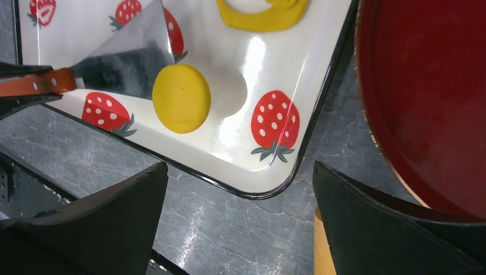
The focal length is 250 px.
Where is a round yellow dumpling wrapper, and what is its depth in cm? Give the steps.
Pixel: (181, 94)
Opposite edges: (181, 64), (181, 133)
Size in the image = 133 - 64 = 69 px
Actual size: about 5.3 cm
Distance from the camera = focal length * actual size / size in the image = 250 * 5.3 / 69 = 19.2 cm
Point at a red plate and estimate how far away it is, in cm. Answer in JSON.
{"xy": [420, 39], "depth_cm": 16.2}
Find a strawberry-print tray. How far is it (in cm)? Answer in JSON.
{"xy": [242, 152], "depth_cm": 23.0}
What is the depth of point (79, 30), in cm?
26.6
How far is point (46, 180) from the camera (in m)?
0.370
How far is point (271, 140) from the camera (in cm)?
21.7
